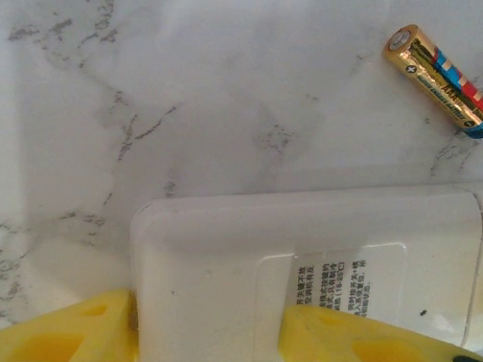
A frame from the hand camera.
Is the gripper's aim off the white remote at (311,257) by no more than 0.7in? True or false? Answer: false
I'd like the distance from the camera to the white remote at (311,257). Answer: 3.4in
